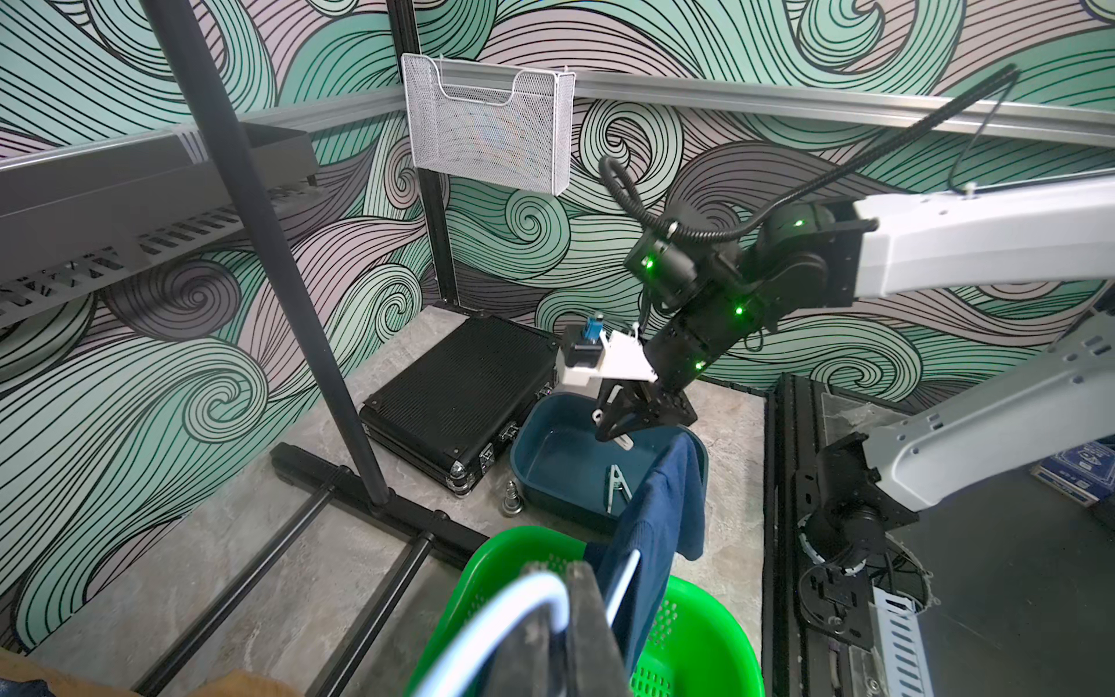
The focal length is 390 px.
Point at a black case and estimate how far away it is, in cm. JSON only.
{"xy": [447, 415], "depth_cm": 55.9}
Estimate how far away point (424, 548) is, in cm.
45.8
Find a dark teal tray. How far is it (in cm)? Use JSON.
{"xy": [559, 458], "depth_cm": 57.5}
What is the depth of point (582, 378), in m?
0.351
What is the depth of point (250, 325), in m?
0.561
